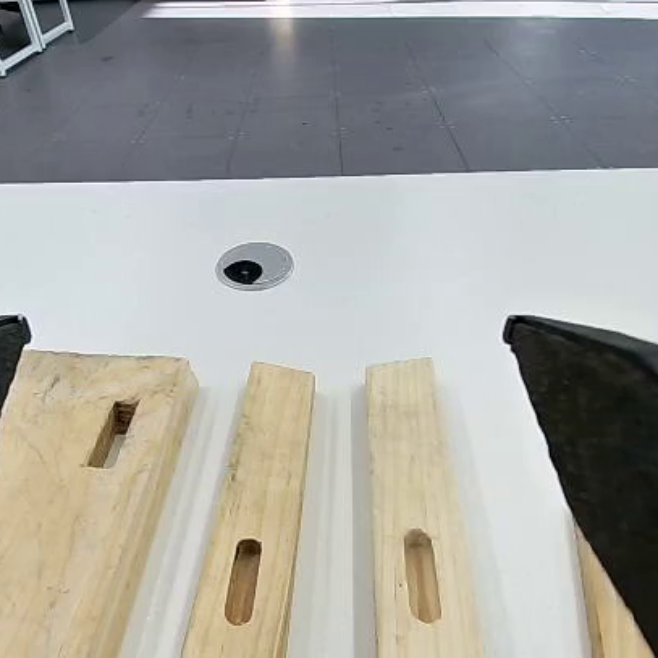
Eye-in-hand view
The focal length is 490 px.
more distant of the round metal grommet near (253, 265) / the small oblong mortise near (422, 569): The round metal grommet
